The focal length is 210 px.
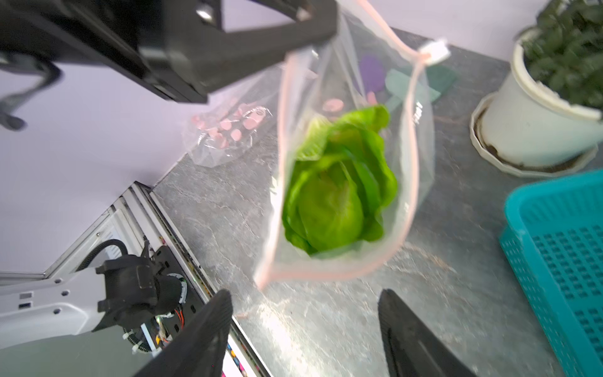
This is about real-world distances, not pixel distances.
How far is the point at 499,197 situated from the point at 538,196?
4.09 inches

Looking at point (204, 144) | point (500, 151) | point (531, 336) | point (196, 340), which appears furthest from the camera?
point (204, 144)

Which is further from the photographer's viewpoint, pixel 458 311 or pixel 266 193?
pixel 266 193

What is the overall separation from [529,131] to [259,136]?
479 mm

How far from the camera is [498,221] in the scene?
0.332 m

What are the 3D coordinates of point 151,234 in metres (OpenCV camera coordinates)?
(-0.346, 0.109, 0.484)

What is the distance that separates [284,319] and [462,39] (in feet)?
2.113

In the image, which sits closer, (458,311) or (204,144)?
(458,311)

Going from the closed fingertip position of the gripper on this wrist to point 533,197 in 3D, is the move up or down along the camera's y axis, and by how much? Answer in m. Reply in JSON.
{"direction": "up", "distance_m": 0.035}

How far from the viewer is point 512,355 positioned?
0.897 ft

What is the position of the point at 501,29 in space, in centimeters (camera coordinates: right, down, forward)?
(38.5, -27.8, 40.8)

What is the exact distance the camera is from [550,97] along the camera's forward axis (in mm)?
244

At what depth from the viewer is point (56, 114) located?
385 mm

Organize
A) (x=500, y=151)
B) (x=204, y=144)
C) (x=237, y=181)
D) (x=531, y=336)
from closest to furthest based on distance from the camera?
1. (x=531, y=336)
2. (x=500, y=151)
3. (x=237, y=181)
4. (x=204, y=144)

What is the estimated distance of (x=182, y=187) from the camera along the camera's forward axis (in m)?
0.518

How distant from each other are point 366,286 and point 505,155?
0.995ft

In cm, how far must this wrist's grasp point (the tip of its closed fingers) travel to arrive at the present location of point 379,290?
29.1

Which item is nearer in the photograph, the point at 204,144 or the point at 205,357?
the point at 205,357

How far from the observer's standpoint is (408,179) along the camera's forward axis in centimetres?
14.6

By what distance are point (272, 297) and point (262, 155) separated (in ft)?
0.922

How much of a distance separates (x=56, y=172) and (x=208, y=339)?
1.941ft

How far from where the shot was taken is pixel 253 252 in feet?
1.353

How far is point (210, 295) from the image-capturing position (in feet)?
1.317

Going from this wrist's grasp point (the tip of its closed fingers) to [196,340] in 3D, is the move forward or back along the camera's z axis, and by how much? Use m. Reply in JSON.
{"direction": "back", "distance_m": 0.028}

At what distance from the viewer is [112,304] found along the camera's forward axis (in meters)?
0.277

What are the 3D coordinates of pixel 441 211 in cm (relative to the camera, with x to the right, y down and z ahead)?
(23.5, 4.4, 35.9)

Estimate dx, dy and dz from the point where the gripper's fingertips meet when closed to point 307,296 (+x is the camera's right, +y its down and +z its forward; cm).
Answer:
(0.8, 12.8, 26.5)
